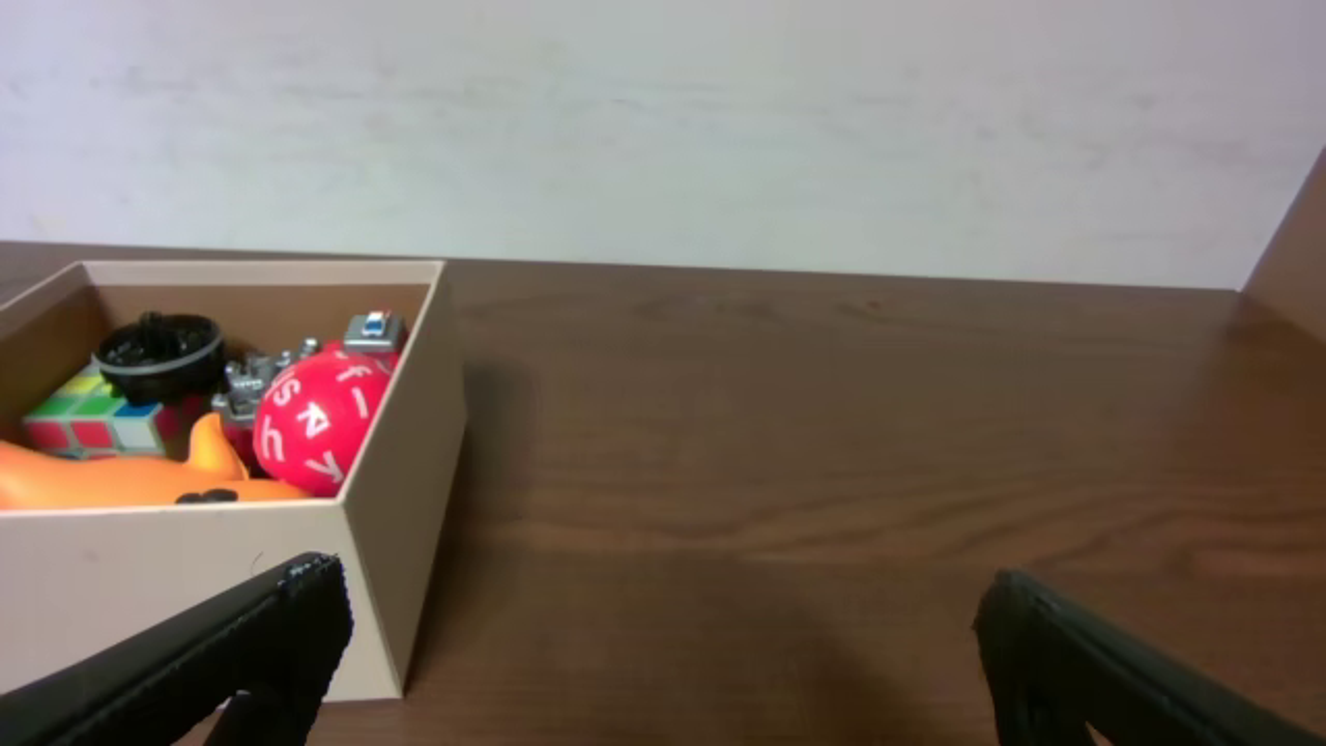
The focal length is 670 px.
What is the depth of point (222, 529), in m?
0.192
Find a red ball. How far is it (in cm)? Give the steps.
Pixel: (320, 403)
Endpoints: (286, 479), (342, 353)
Size in pixels = sqrt((342 - 286)**2 + (479 - 353)**2) = 138 px
Actual size ~ 5.7 cm
Distance = focal length * actual size / size in pixels = 670 * 5.7 / 138 = 27.7 cm
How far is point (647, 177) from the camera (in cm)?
56.7
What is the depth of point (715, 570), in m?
0.312
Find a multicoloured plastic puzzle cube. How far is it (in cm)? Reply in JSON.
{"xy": [85, 425], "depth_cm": 30.5}
